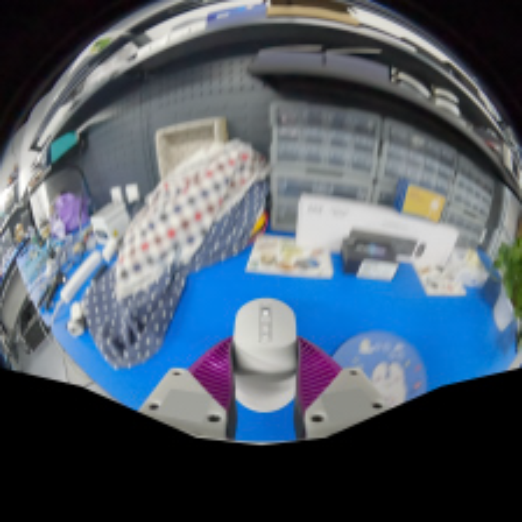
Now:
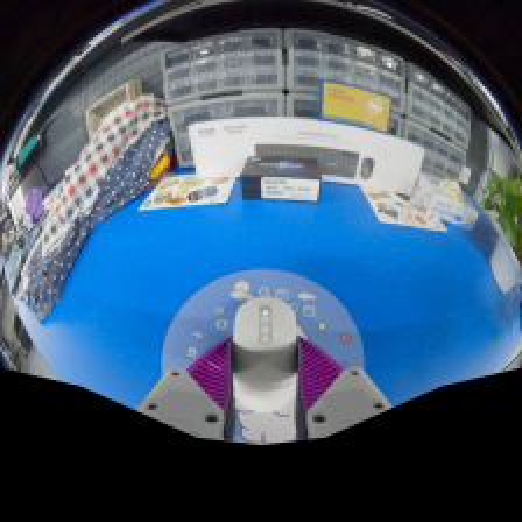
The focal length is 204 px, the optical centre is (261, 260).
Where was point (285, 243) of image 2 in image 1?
[381, 313]
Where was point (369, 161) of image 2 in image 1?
[423, 245]
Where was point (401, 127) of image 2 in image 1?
[446, 212]
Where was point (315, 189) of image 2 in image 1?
[392, 272]
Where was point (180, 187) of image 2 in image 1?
[281, 251]
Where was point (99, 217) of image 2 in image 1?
[195, 267]
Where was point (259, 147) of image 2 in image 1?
[354, 230]
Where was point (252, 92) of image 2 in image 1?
[350, 176]
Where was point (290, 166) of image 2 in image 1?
[377, 251]
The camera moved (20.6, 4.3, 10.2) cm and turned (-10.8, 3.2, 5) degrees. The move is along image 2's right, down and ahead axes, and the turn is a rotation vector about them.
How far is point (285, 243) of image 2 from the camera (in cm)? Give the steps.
In image 1: (381, 313)
Lens distortion: too large to triangulate
Estimated depth ≈ 29.8 cm
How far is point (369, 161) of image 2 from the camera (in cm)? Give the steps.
In image 1: (423, 245)
Lens distortion: too large to triangulate
Estimated depth ≈ 35.9 cm
